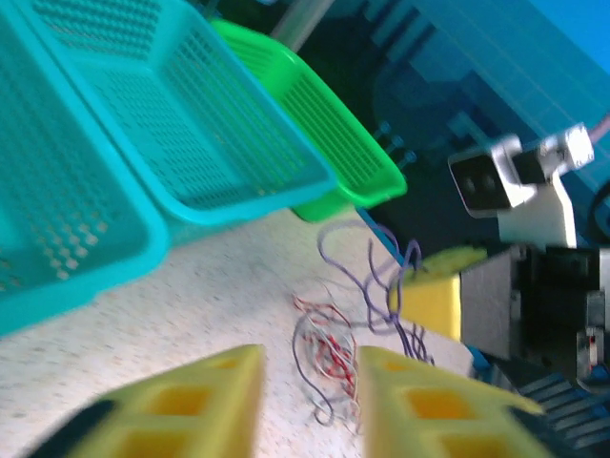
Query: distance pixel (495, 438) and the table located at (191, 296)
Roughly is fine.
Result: 32 cm
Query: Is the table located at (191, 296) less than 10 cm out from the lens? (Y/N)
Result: N
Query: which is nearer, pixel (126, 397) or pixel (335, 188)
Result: pixel (126, 397)
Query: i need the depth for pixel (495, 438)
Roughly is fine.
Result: 6 cm
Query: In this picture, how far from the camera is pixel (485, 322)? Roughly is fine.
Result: 20 cm
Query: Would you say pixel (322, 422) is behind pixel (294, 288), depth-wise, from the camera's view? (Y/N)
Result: N
